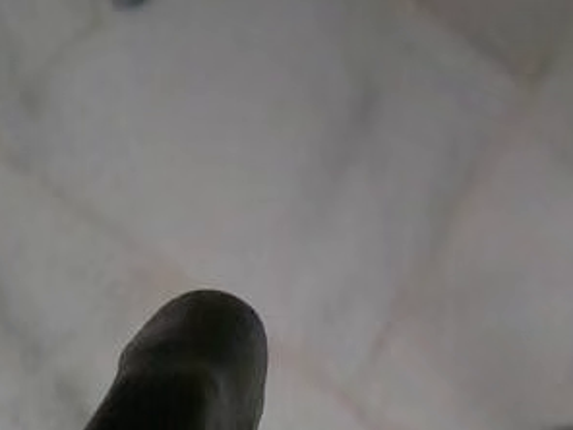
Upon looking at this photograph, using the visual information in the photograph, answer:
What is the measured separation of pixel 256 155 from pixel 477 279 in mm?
200

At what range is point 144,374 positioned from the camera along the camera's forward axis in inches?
3.16

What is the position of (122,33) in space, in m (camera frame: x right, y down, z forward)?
(-0.127, -0.142, 0.654)

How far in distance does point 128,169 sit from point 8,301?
0.479 feet

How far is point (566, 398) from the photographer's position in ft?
1.892

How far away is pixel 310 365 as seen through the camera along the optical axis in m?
0.615

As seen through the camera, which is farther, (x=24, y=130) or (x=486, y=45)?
(x=24, y=130)

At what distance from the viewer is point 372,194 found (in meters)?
0.615

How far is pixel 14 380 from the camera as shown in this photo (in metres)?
0.657

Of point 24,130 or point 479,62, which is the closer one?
point 479,62

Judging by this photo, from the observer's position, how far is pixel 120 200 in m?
0.648

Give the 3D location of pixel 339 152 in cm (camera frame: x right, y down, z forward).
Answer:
(4.3, -4.9, 62.1)

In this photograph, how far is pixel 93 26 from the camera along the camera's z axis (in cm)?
65.9

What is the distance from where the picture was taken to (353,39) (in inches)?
24.59

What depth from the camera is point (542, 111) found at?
23.47 inches

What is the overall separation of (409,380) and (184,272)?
0.199 meters

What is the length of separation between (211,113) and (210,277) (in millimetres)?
130

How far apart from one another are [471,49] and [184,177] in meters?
0.248

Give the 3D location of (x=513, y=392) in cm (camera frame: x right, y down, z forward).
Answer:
(17.8, 13.9, 58.4)

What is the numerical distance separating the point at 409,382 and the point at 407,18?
287 millimetres
